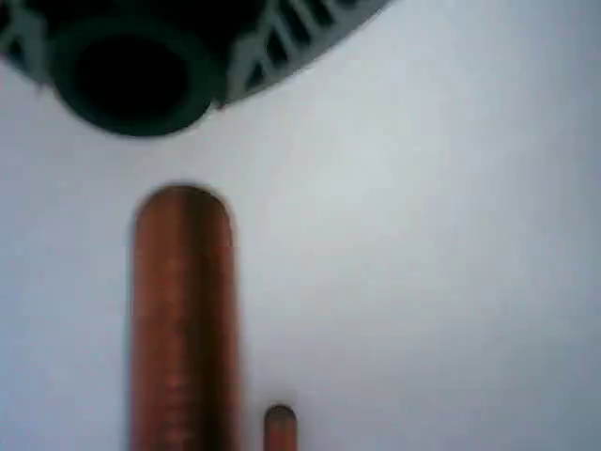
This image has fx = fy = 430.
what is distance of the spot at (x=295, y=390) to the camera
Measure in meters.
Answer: Maybe 0.216 meters.
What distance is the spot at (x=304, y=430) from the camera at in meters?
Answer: The camera is 0.205 meters from the spot at (x=304, y=430).
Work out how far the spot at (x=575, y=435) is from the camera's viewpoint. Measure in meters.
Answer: The spot at (x=575, y=435) sits about 0.203 meters away.
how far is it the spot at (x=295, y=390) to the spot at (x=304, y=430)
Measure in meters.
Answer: Roughly 0.019 meters.
